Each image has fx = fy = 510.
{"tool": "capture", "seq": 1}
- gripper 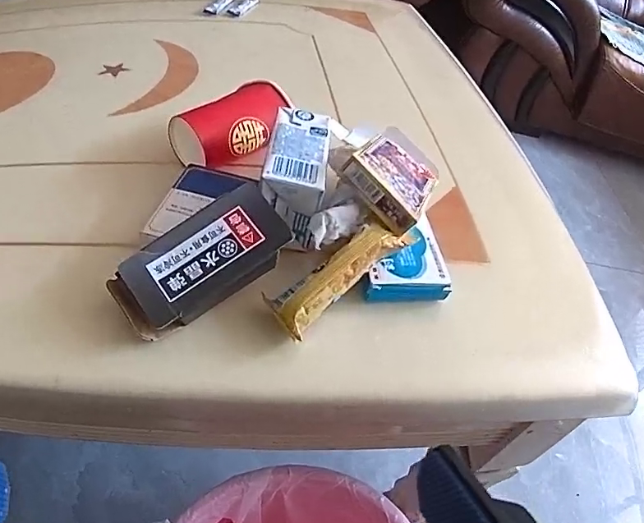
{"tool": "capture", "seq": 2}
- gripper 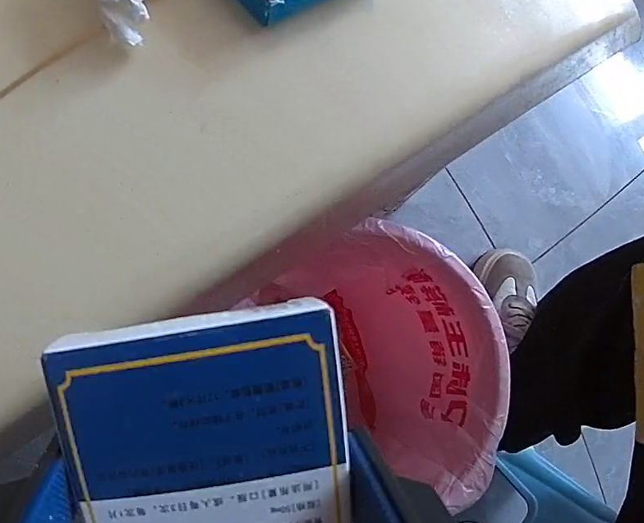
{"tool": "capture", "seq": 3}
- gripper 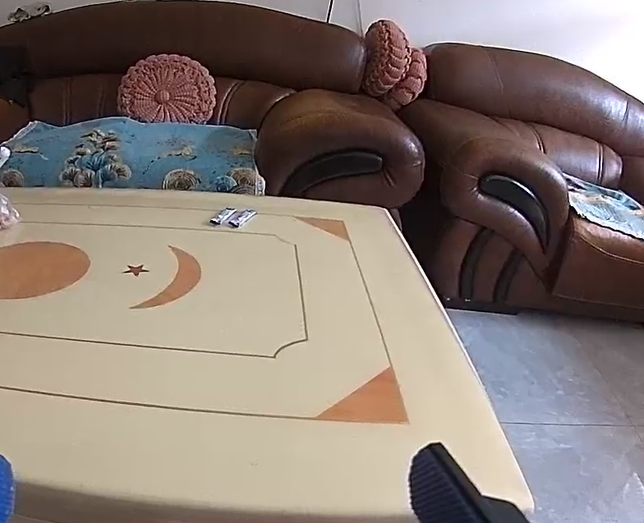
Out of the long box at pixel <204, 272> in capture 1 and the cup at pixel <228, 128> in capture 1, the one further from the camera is the cup.
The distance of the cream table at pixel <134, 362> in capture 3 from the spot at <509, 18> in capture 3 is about 2.325 meters.
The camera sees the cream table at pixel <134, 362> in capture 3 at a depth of 0.525 meters.
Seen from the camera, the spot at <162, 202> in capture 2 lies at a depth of 0.174 meters.
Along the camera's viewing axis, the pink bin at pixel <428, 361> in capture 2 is 0.496 meters out.
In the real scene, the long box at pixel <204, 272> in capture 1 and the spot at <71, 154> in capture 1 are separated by 0.217 meters, point to point.
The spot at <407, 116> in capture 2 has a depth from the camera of 0.196 meters.
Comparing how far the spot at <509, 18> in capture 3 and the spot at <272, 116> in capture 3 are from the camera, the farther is the spot at <509, 18> in capture 3.
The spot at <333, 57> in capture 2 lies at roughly 0.195 meters from the camera.
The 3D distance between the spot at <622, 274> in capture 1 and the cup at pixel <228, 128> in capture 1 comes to 1.203 meters.
